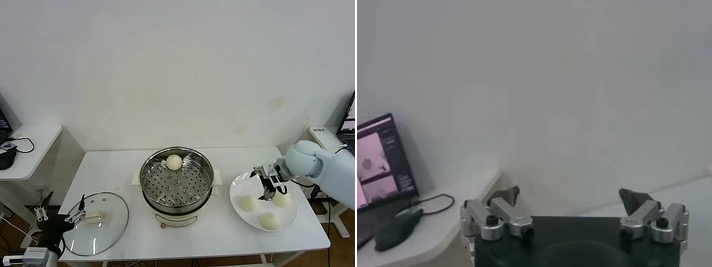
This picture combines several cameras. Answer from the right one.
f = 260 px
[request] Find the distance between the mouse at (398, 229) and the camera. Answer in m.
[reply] 0.498 m
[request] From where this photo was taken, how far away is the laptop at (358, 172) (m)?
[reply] 0.756 m
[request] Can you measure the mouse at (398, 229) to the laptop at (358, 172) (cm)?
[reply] 38.6 cm
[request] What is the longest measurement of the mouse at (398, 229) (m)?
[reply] 0.119 m
